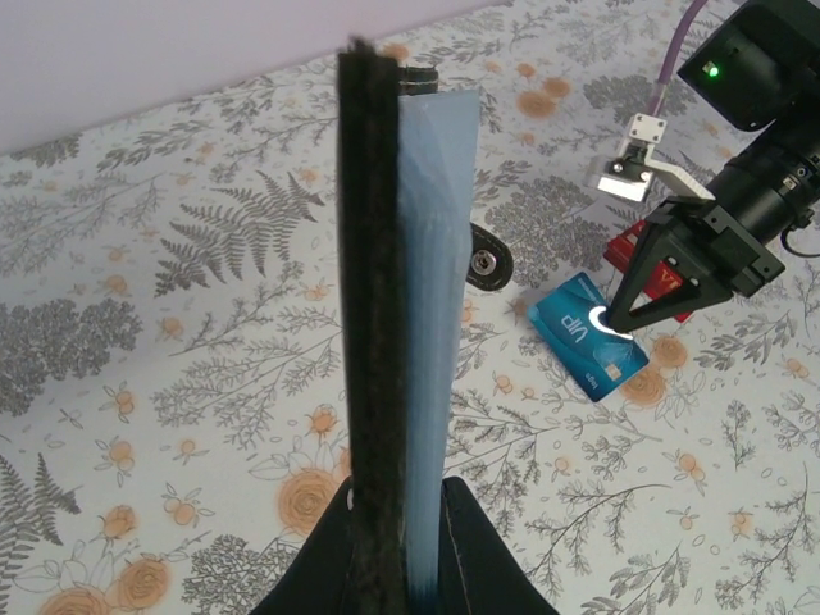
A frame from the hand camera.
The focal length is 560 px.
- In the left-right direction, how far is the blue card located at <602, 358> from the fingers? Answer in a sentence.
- The sideways correction needed to align the end effector with the blue card located at <602, 358> is 5.8 in right.
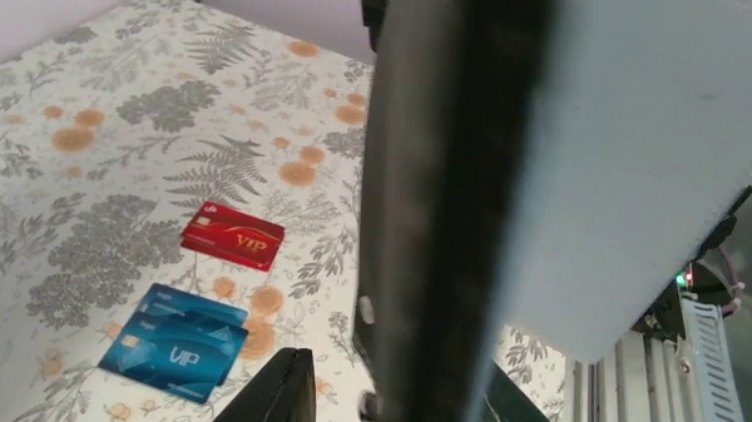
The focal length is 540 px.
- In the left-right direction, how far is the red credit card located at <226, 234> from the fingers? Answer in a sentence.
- The sideways correction needed to align the end effector with the red credit card located at <226, 234> is 5.8 in left.
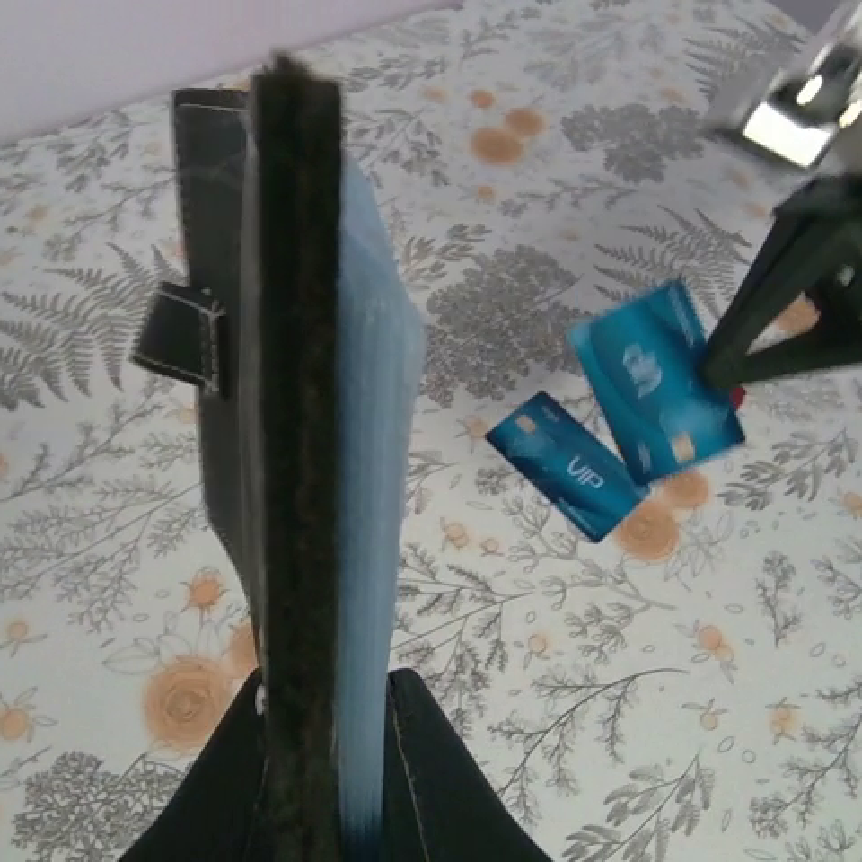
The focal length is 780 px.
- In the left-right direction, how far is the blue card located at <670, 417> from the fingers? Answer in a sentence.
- The sideways correction needed to align the end effector with the blue card located at <670, 417> is 5.8 in right.
